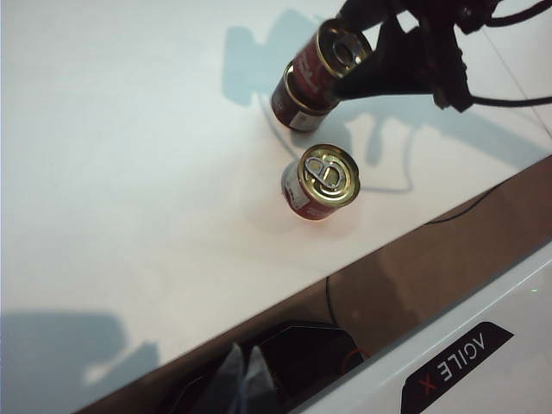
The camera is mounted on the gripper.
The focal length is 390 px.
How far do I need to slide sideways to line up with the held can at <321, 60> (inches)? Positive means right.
1.3
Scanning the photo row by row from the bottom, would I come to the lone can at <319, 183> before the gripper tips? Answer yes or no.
No
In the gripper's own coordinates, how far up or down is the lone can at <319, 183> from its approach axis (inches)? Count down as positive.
1.9
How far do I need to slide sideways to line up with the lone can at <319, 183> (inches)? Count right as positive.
1.4
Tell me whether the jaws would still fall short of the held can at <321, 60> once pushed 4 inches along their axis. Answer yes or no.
Yes
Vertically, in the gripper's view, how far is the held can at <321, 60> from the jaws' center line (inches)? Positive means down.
-1.4
